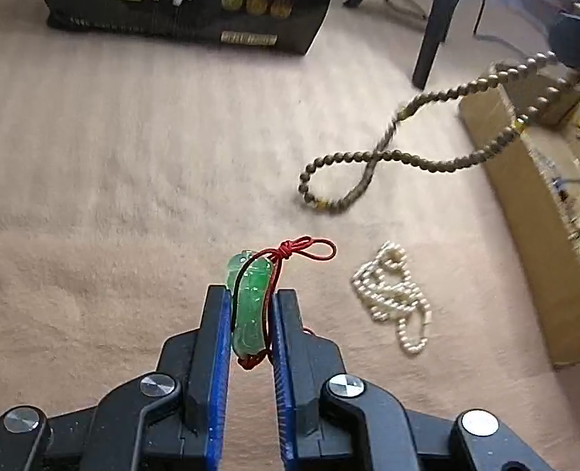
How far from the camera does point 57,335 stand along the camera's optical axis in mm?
200

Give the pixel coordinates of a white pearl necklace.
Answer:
[392,296]

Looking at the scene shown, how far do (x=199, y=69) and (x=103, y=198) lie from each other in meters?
0.137

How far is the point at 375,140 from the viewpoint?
0.335 meters

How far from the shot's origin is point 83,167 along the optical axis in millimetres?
249

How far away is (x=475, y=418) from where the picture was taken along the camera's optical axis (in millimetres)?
69

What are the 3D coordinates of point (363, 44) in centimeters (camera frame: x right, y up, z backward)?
(7.6, 18.8, -40.2)

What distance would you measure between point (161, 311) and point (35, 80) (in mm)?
198

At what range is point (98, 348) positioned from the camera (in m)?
0.204

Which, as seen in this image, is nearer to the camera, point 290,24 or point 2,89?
point 2,89

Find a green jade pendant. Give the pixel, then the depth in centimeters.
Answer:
[248, 311], 12.2 centimeters

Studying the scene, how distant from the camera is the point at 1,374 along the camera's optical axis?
18.0 centimetres

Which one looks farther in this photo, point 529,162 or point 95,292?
point 529,162

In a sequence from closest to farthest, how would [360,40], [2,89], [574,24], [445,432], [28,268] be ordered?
[445,432]
[574,24]
[28,268]
[2,89]
[360,40]

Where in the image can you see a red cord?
(290, 247)

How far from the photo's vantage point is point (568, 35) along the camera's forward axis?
0.128 m

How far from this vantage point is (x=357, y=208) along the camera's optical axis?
0.296 m

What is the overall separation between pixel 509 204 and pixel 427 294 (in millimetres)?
119

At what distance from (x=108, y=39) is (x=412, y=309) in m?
0.306

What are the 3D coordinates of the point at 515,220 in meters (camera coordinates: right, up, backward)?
(0.184, 0.008, -0.322)

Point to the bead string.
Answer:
(436,164)
